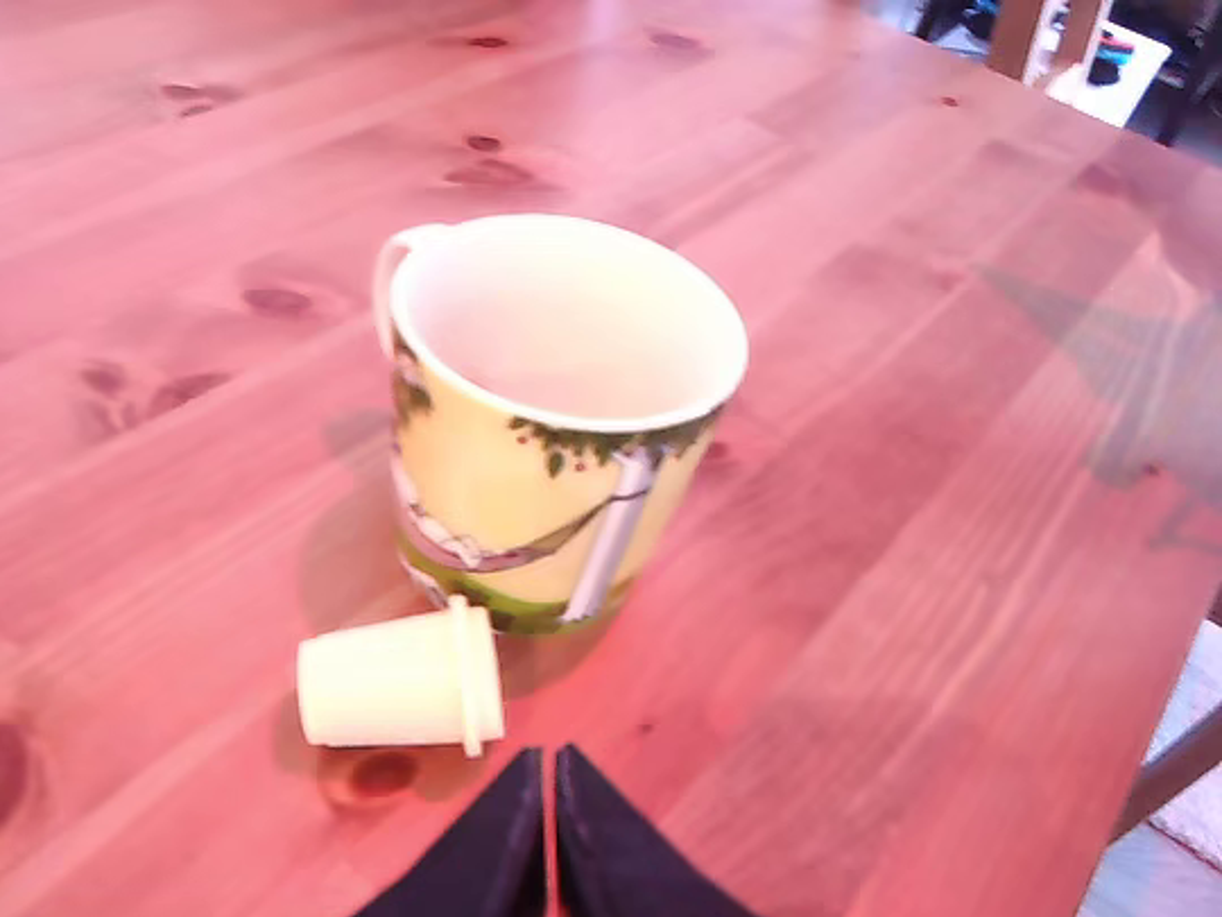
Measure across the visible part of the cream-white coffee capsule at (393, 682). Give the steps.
Physical span: about 4.5 cm
Edge pixels: (299, 692), (498, 673)
Span in the image = sqrt((498 - 299)^2 + (692 - 673)^2) = 200 px
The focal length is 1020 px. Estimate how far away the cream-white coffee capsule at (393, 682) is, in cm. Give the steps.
Depth = focal length * physical span / span in the image = 1020 * 4.5 / 200 = 22.9 cm
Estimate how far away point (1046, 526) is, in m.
0.33
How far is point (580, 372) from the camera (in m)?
0.28
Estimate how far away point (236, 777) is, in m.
0.23
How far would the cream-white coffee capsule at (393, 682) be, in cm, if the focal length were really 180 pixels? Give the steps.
Depth = focal length * physical span / span in the image = 180 * 4.5 / 200 = 4.0 cm
